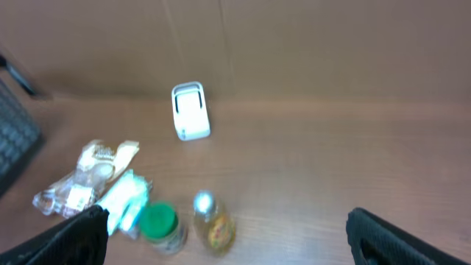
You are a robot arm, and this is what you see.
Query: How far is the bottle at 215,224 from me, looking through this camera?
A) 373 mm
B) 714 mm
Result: A
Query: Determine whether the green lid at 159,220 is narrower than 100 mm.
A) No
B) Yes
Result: B
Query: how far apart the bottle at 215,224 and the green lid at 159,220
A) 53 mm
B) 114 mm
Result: B
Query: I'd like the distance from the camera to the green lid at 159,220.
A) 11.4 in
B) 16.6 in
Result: B
